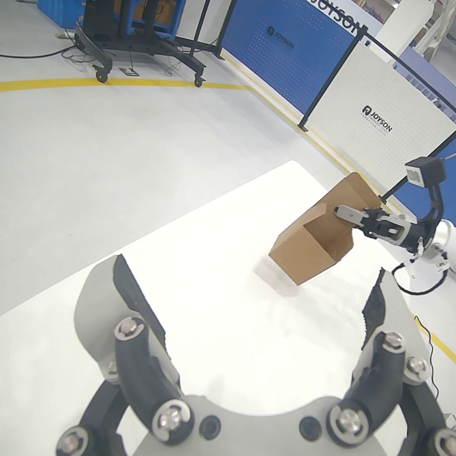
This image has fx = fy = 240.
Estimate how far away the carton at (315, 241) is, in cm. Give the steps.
Real size ≈ 20.6 cm
Edges: (283, 270), (373, 191)
Apparent size = √((373 - 283)² + (270 - 191)²) = 120 px
Depth = focal length × real size / apparent size = 240 × 20.6 / 120 = 41.2 cm
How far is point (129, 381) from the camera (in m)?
0.064
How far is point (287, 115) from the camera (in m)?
3.038
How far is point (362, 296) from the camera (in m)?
0.598
